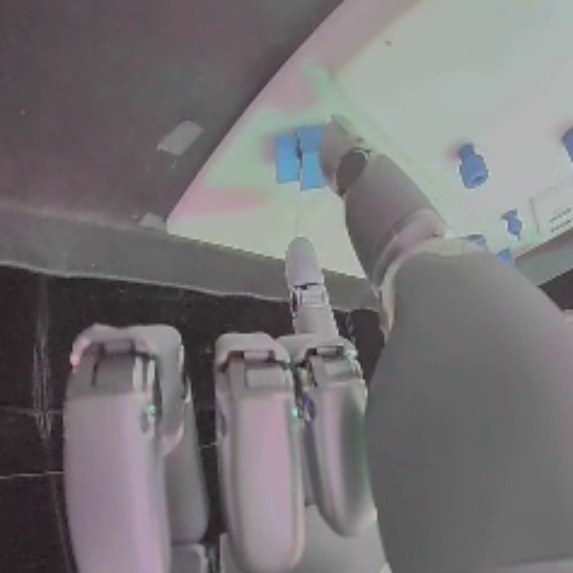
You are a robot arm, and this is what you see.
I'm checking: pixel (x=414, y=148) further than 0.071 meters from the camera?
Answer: Yes
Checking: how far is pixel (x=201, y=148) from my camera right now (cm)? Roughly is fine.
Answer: 15 centimeters
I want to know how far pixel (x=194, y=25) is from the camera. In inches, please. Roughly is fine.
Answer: 4 inches
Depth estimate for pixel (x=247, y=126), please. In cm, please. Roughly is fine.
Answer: 13 centimeters
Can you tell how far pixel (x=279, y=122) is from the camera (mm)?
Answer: 131 millimeters
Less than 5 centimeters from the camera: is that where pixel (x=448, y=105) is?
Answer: No
